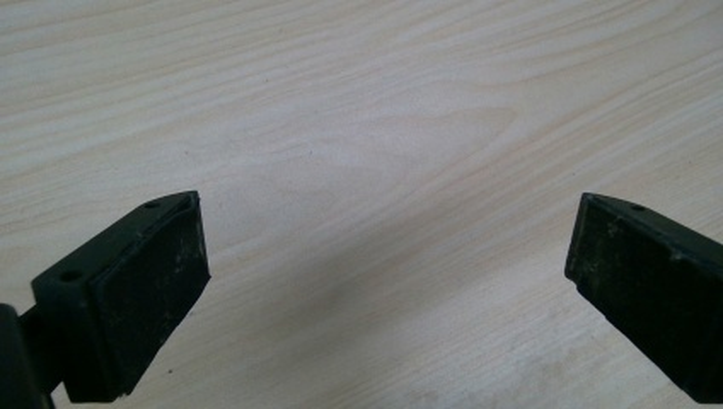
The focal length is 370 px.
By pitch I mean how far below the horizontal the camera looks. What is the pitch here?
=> ~75 deg
